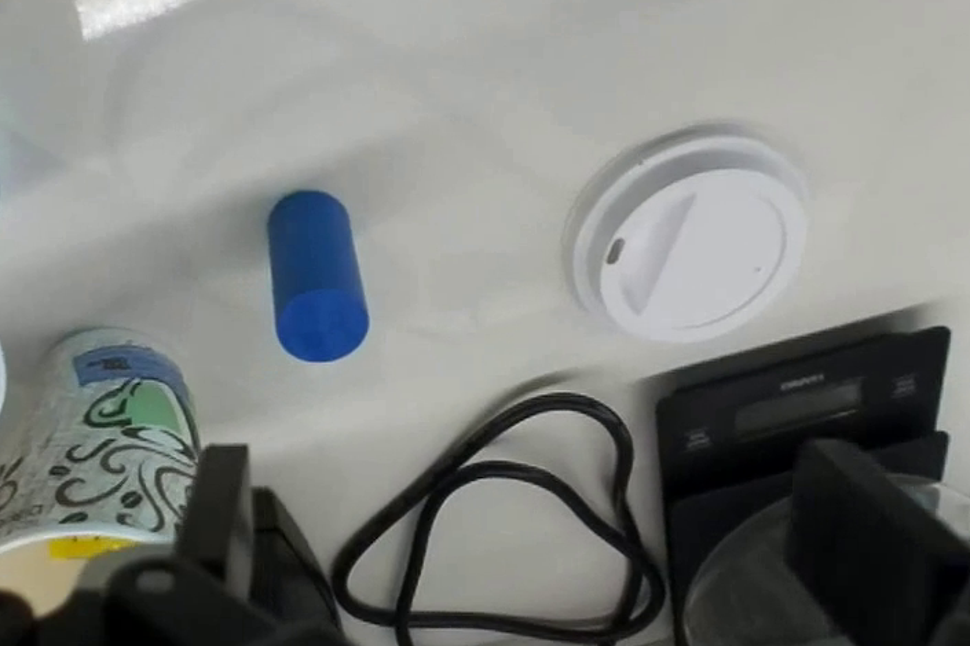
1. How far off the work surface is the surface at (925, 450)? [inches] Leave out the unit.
1.0
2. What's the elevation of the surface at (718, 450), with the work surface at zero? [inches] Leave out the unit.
0.6
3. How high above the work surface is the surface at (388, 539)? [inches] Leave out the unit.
0.0
